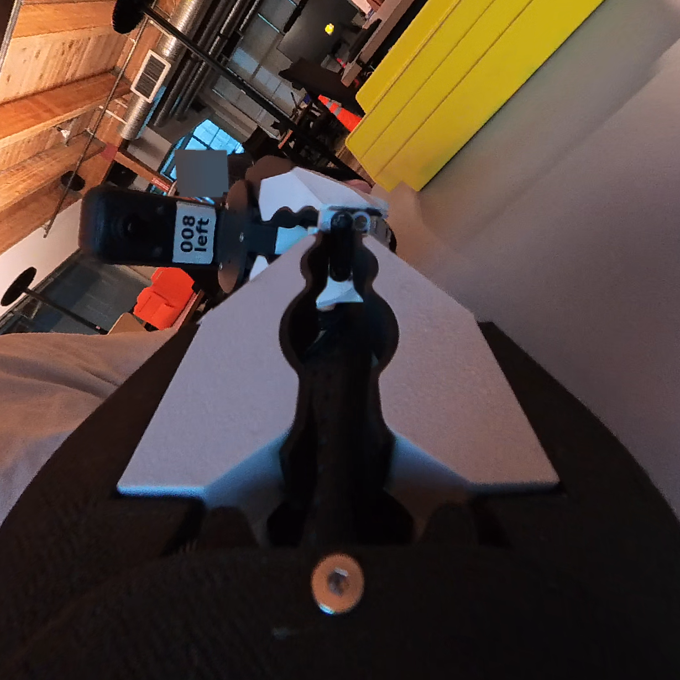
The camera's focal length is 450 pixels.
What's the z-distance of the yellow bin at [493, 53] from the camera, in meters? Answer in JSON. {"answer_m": 0.37}
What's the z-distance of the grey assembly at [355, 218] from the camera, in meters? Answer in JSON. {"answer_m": 0.16}
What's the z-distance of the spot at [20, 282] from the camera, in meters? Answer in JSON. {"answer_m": 3.89}
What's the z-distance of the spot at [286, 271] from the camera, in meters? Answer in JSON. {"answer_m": 0.11}
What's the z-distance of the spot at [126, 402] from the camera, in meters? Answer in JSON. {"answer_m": 0.08}
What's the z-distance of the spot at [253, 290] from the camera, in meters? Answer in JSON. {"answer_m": 0.11}
